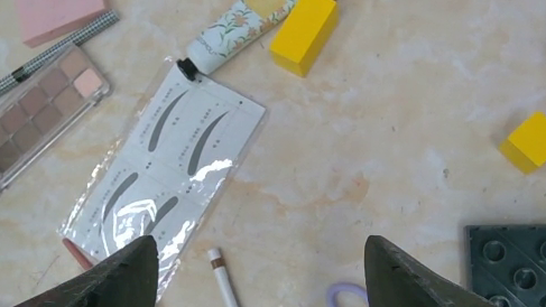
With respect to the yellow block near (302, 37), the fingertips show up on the left side of the frame.
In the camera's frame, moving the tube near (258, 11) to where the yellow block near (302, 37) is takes 0.030 metres right, 0.026 metres down and 0.026 metres back.
